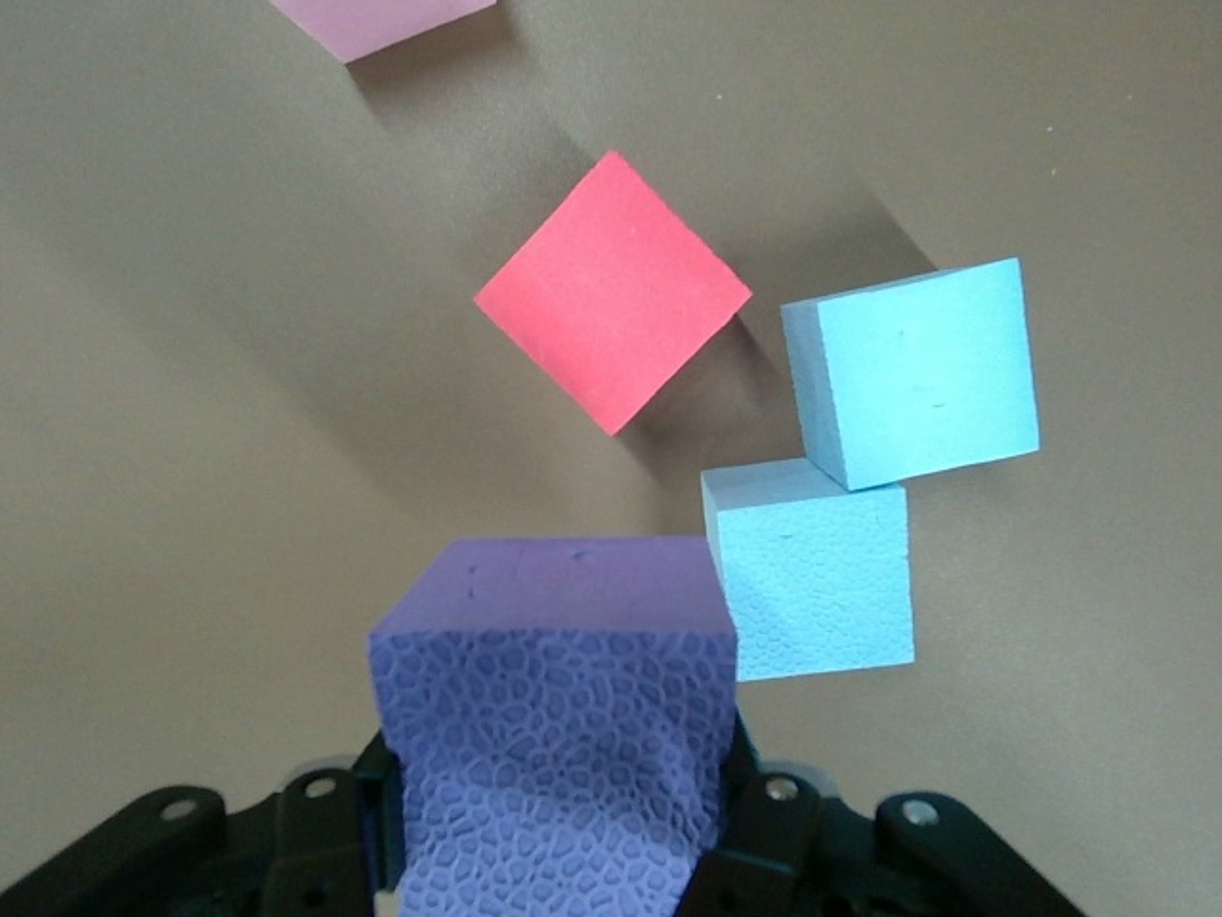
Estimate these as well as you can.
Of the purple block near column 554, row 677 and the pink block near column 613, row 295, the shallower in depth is the purple block.
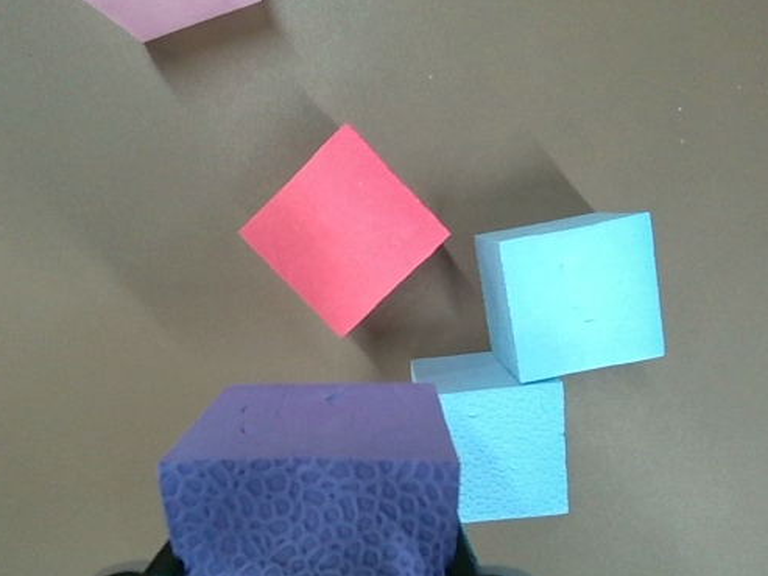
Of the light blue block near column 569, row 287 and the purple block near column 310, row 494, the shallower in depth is the purple block.
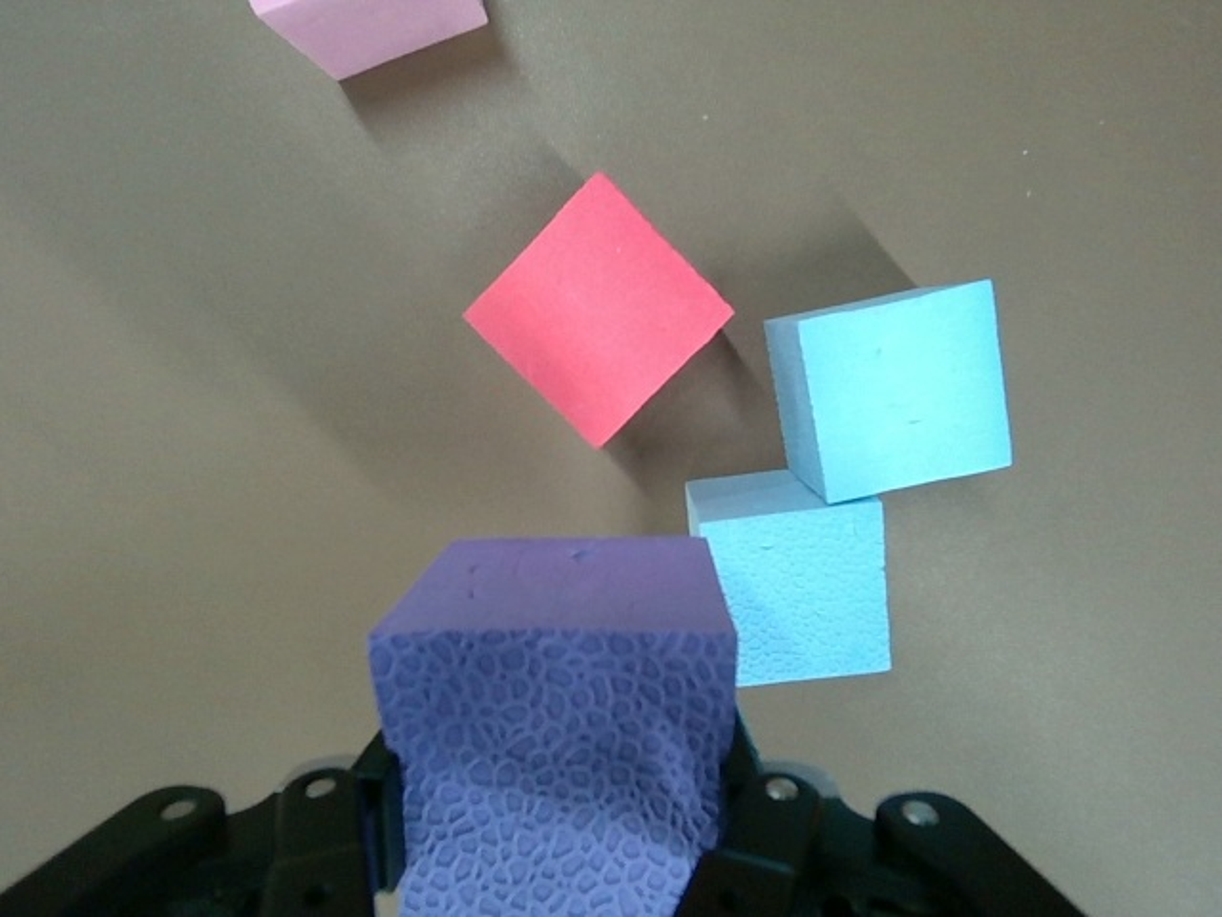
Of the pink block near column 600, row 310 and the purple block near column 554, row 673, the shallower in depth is the purple block.
